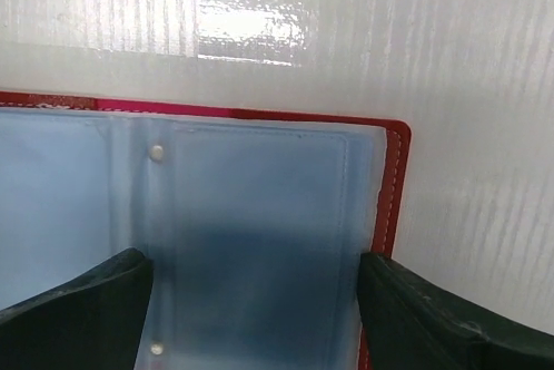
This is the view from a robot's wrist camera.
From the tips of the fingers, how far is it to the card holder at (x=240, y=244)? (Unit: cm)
0.7 centimeters.
